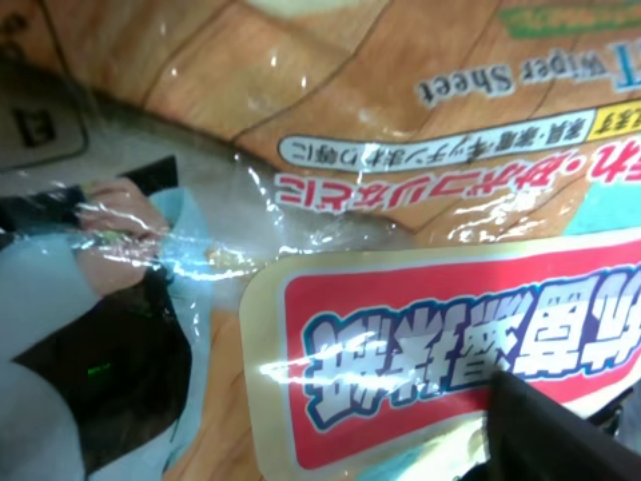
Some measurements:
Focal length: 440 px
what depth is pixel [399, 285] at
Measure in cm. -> roughly 8.2 centimetres
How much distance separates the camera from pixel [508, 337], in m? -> roughly 0.093 metres
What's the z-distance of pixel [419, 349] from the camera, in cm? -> roughly 8.7 centimetres
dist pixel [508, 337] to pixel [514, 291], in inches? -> roughly 0.4 inches
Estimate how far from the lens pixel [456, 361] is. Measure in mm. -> roughly 91 millimetres
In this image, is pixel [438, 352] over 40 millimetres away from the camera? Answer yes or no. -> yes
